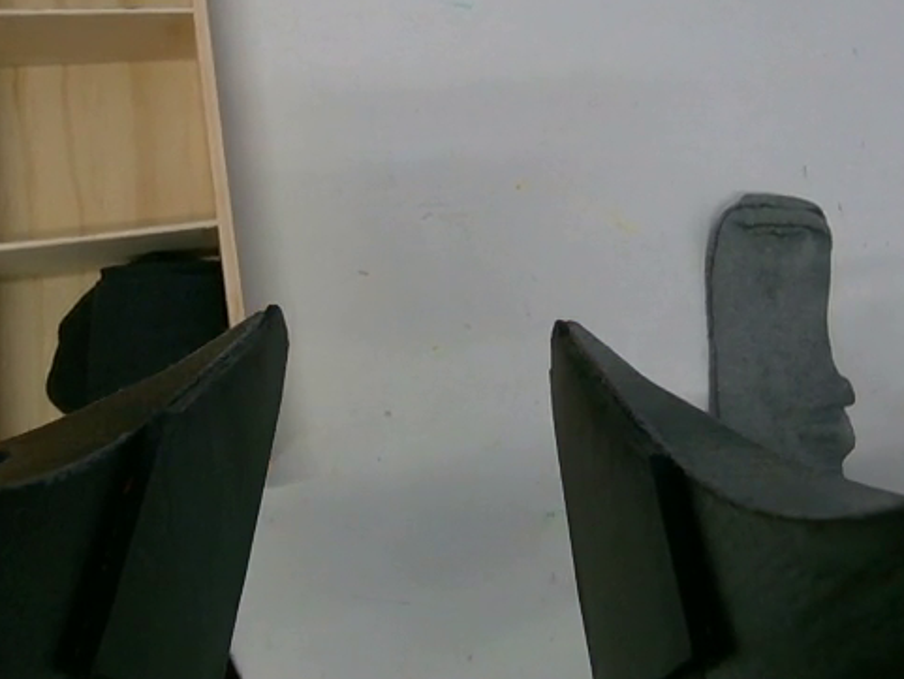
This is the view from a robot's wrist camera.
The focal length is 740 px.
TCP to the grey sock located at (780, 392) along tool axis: 13.9 cm
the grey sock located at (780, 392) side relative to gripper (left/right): Right
